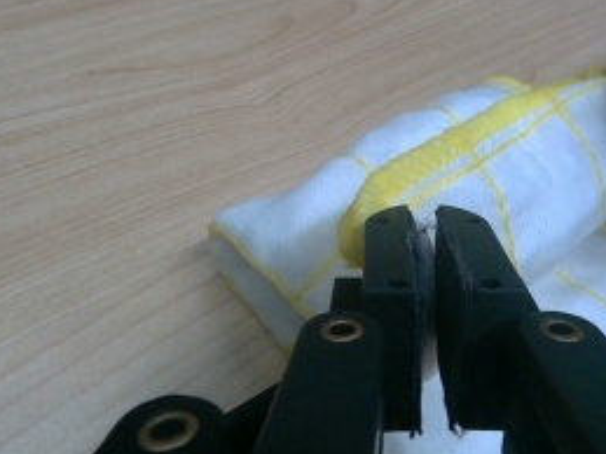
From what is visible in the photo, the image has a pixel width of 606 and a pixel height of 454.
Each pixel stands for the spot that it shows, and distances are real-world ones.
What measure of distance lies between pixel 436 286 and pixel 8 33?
21.4 cm

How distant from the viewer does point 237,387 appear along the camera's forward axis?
0.145 m

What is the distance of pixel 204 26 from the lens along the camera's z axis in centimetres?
24.4

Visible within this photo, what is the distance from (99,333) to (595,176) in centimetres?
14.4

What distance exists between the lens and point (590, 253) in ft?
0.603

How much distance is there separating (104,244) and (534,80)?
21.8 cm

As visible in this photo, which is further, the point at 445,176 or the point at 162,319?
the point at 162,319

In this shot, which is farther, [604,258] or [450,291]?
[604,258]

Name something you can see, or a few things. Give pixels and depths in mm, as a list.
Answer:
- cloth (534, 176): 110 mm

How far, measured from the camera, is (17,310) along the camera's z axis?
0.153 metres

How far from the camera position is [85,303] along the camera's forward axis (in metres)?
0.156

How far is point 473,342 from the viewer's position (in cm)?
7.1

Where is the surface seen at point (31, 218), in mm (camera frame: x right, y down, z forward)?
(-84, -2, 172)

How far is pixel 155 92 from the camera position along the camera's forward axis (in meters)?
0.213

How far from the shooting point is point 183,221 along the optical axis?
0.177 metres

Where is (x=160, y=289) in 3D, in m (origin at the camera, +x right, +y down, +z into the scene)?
(-0.042, 0.019, 0.161)

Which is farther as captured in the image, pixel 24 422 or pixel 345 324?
pixel 24 422
